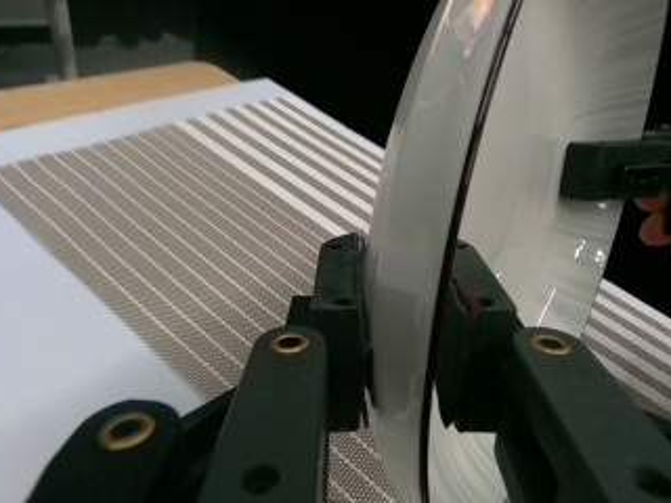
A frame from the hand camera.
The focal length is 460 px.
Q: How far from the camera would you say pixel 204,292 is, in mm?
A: about 271 mm
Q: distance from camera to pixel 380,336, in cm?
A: about 7.8 cm
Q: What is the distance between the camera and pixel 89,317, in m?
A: about 0.242 m
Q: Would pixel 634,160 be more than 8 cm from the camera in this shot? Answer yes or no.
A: yes
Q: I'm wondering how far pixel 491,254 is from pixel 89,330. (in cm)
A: about 20.2 cm
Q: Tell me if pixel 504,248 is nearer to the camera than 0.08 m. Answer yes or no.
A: no
